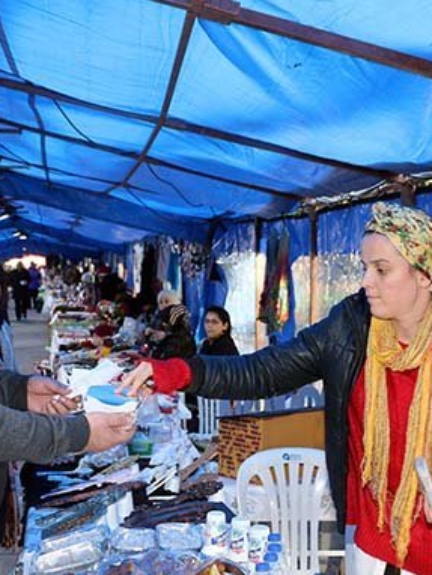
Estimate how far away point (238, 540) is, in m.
2.398
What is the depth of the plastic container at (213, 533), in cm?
246.1
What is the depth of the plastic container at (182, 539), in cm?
260.2
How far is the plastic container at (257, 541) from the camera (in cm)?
235.5
